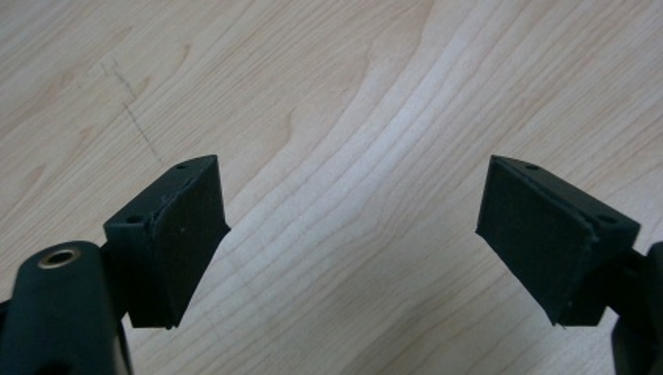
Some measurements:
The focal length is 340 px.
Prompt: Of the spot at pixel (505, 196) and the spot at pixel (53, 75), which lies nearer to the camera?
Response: The spot at pixel (505, 196)

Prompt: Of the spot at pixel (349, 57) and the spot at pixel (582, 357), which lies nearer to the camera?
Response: The spot at pixel (582, 357)

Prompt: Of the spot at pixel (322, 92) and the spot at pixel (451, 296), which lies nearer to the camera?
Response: The spot at pixel (451, 296)

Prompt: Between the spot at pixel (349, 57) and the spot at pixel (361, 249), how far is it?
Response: 10.0 centimetres

